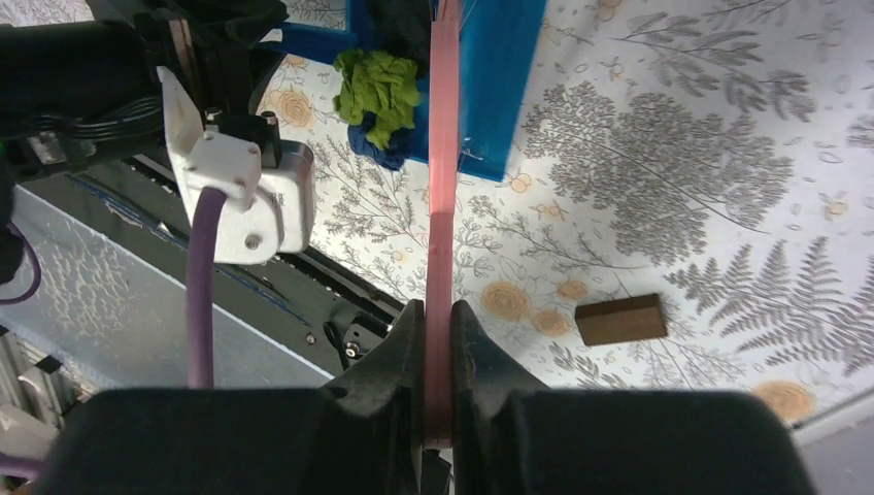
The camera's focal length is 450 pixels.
Input: If someone blew on the brown block at (624,320) from the side facing away from the middle of the photo, which way would it drift in the image, right or left?
Output: Left
Input: If this photo were rotated 180 degrees, would the brown block at (624,320) end up right of centre?
Output: No
